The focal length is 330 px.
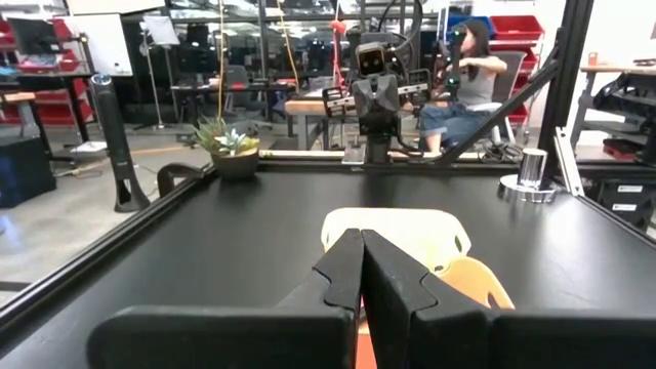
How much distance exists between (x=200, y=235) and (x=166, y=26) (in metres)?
3.996

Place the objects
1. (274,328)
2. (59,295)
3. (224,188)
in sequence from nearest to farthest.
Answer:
(274,328) → (59,295) → (224,188)

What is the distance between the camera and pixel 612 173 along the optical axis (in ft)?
2.492

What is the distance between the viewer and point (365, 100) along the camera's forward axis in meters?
0.564

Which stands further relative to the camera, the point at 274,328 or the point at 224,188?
the point at 224,188

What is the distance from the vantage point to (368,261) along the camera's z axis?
85 millimetres

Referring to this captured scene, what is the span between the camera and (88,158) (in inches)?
138.66

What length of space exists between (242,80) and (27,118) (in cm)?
207.4

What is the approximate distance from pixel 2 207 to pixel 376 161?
326.1 centimetres

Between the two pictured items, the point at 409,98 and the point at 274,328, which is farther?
the point at 409,98

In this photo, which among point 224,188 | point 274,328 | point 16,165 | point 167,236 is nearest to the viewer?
point 274,328

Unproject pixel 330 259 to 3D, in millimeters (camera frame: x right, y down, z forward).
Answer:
(0, 17, 80)

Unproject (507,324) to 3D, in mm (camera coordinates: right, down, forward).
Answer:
(19, 14, 35)

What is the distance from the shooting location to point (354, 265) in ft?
0.250

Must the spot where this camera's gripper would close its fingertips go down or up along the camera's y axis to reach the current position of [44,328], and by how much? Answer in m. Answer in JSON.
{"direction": "down", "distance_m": 0.116}

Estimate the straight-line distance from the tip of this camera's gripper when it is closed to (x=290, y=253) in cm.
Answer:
35.2

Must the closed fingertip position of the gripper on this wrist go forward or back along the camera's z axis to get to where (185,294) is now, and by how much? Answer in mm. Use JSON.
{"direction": "forward", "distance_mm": 256}

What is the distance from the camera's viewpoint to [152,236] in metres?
0.504

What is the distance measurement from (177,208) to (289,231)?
0.773 feet

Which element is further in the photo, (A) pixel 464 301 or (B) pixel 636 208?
(B) pixel 636 208

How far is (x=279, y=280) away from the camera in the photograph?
392 millimetres

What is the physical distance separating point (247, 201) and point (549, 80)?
0.661 m

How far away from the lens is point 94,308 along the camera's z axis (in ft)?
1.122

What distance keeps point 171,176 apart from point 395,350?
2.517 ft

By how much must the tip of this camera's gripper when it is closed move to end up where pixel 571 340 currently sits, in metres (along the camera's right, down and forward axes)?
(0.015, -0.003, -0.075)

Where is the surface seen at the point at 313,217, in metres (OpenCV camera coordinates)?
(-0.030, 0.050, 0.551)

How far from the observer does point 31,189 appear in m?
2.791
